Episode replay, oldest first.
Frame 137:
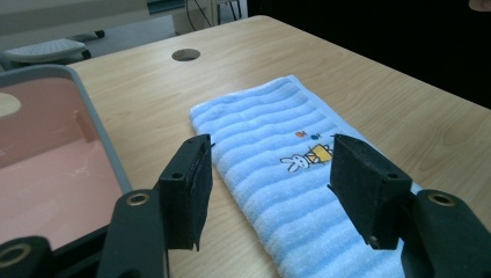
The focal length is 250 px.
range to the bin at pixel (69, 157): 26.1 cm
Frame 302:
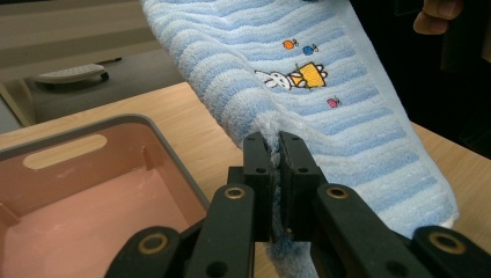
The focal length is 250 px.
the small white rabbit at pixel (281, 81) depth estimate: 18.2 cm
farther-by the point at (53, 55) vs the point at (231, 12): 94.3 cm
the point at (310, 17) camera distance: 20.9 cm
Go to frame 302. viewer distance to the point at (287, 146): 9.3 cm
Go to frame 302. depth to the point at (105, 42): 124.2 cm
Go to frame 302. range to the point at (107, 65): 191.5 cm
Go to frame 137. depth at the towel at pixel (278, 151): 25.1 cm
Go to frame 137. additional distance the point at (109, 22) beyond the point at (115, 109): 89.5 cm
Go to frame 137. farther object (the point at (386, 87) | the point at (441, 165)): The point at (386, 87)
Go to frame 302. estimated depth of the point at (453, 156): 39.2 cm
